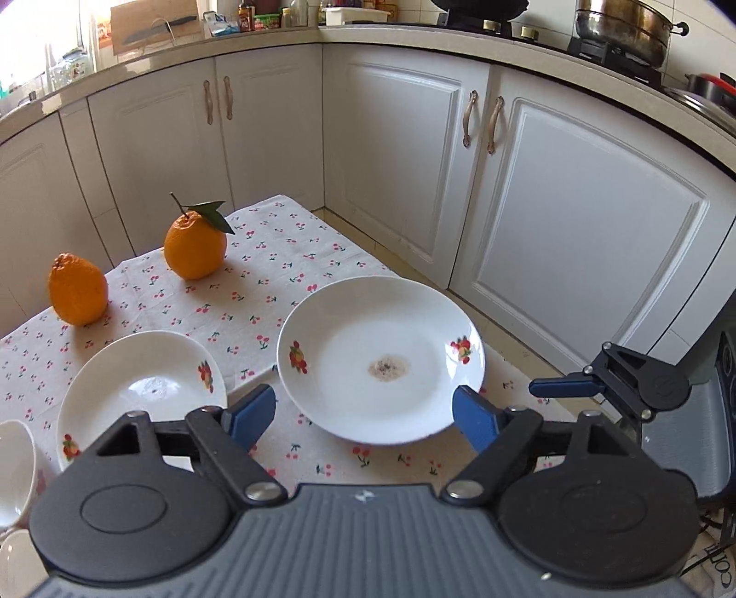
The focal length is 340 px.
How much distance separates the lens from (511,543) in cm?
4.4

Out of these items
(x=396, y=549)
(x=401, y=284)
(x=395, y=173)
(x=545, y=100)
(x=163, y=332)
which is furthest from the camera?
(x=395, y=173)

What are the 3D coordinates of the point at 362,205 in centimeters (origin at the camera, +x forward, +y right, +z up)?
(118.0, -0.7, 36.9)

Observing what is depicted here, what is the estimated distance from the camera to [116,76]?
529 mm

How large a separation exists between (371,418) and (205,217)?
280 mm

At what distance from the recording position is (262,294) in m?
0.38

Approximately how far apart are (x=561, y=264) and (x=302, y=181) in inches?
37.06

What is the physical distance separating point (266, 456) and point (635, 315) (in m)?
0.77

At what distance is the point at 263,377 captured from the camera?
30.0 cm

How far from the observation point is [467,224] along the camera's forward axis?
0.86 meters

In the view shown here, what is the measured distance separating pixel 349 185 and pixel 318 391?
1.03 m

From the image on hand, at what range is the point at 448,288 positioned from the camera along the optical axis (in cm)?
104.6

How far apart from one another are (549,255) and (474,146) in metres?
0.31

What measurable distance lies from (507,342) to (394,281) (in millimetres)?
691

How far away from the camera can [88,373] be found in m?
0.25

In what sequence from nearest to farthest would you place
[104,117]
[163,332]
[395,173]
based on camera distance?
[163,332], [104,117], [395,173]

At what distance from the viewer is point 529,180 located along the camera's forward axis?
65.9 cm

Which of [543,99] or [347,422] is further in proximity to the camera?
[543,99]

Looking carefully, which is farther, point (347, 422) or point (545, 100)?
point (545, 100)

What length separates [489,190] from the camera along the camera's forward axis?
75.7cm

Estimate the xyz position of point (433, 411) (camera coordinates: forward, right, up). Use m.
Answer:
(0.271, 0.057, -0.084)

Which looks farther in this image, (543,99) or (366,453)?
(543,99)

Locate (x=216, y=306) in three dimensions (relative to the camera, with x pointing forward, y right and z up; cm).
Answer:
(36.3, -16.6, 0.3)
